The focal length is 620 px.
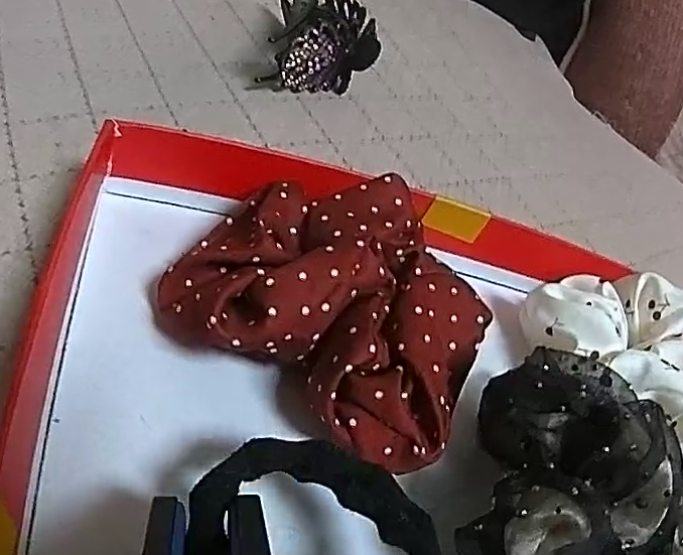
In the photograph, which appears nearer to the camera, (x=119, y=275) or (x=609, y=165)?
(x=119, y=275)

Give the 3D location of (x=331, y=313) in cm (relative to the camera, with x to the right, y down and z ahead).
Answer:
(-0.2, 0.9, 14.8)

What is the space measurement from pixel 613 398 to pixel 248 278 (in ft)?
0.30

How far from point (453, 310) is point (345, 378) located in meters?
0.04

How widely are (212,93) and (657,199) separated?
13.64 inches

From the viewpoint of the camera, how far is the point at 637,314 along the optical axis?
0.740 feet

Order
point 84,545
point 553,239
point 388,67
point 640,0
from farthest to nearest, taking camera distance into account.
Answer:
1. point 640,0
2. point 388,67
3. point 553,239
4. point 84,545

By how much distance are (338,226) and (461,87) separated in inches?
10.16

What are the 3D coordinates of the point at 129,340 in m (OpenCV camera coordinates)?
(-0.055, 0.016, 0.155)

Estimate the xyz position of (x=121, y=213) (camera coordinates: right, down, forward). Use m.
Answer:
(-0.068, -0.021, 0.185)

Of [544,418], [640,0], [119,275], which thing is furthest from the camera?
[640,0]

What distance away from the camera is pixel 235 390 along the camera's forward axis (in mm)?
156

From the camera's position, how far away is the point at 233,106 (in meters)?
0.27

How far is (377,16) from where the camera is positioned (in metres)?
0.41

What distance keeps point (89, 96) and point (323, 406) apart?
0.17 m

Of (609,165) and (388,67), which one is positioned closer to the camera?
(388,67)

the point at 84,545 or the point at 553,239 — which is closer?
the point at 84,545

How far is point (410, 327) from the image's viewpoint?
0.501ft

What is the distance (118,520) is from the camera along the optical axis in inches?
4.80

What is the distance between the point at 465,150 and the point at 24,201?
0.23m

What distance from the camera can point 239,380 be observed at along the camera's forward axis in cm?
15.9

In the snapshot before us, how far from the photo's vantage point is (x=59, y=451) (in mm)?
127

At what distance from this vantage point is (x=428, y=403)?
0.478ft
